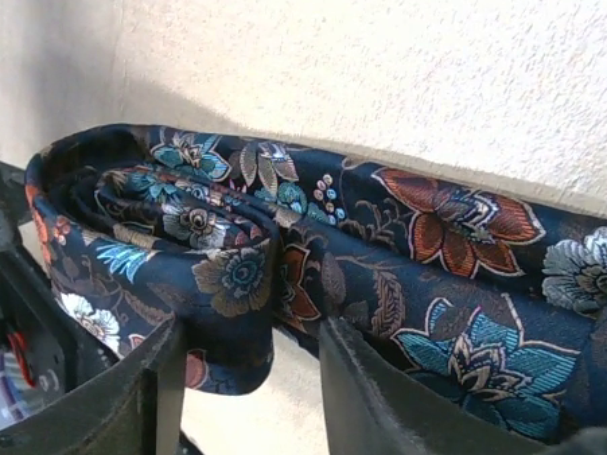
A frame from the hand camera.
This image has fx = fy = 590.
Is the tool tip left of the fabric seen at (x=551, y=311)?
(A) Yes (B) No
(A)
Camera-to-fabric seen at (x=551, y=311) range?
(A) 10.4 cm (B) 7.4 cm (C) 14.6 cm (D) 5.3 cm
(A)
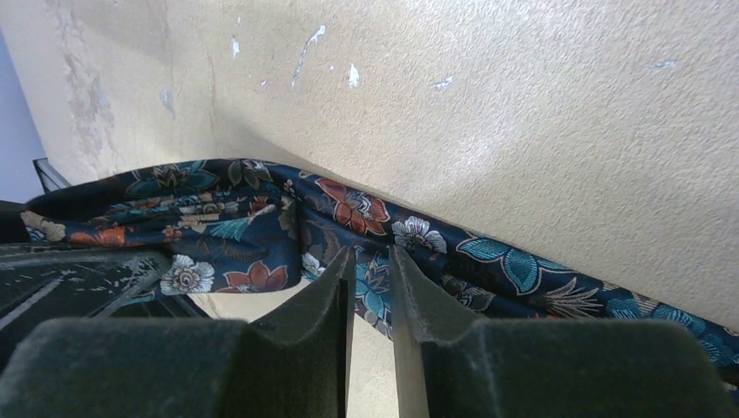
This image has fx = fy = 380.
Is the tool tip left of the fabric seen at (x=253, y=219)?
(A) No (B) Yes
(A)
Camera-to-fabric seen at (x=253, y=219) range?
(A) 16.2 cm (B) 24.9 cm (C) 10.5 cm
(A)
